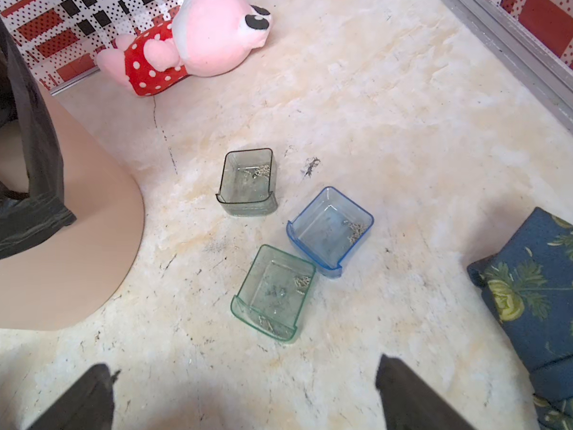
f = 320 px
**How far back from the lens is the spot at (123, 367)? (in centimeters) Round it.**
28

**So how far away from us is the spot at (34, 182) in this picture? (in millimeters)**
154

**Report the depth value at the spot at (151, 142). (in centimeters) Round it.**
39

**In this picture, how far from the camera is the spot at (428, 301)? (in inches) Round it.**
11

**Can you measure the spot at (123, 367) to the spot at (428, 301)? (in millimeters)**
270

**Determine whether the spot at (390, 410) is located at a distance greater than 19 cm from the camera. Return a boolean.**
false

